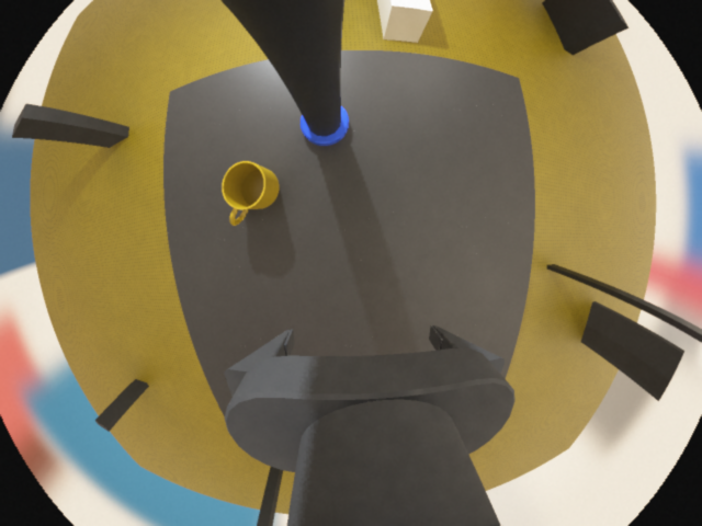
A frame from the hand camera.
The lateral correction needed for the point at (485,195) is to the right.
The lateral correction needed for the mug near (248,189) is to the left.
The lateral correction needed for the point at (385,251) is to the right.
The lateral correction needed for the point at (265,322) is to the left.
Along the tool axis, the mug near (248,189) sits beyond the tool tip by 30.2cm.
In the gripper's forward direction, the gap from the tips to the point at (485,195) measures 30.5cm.
